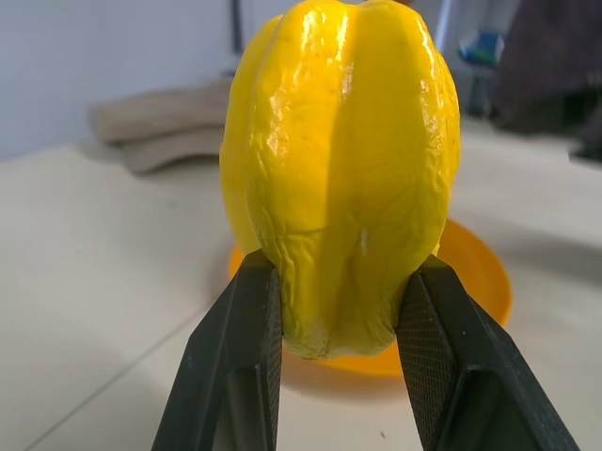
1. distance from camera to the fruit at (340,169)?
Roughly 0.08 m.
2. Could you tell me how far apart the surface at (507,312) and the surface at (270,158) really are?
The distance is about 0.23 m.
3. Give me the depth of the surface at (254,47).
0.09 m or so.
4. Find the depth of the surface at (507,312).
It's roughly 0.24 m from the lens.
